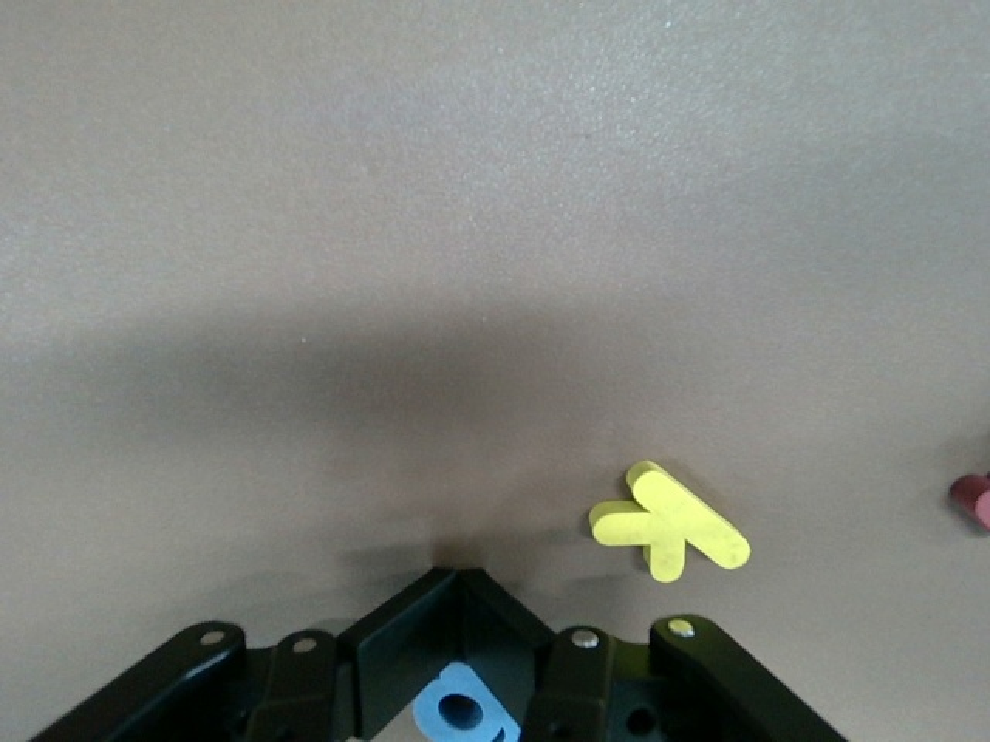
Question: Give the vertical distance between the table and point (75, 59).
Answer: Approx. 0.000 meters

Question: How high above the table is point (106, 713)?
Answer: Approx. 0.057 meters

